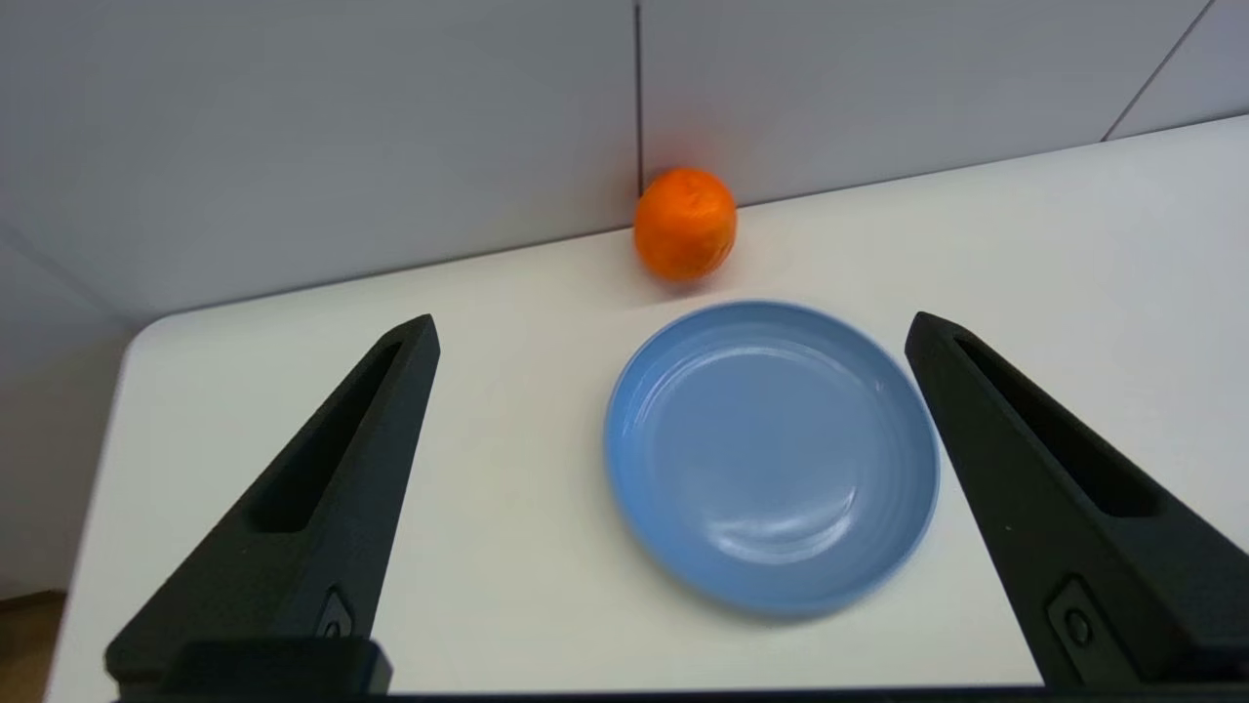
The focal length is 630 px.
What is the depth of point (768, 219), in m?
0.51
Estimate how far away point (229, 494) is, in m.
0.40
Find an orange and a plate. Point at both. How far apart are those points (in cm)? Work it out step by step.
Orange: at (686, 224), depth ≈ 42.2 cm
Plate: at (771, 453), depth ≈ 40.0 cm
Difference in the image plane ≈ 15.9 cm
Depth difference = 42.2 − 40.0 = 2.2 cm
Total distance = √(difference in the image plane² + depth difference²) = √(15.9² + 2.2²) = 16.1 cm
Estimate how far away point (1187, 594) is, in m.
0.07
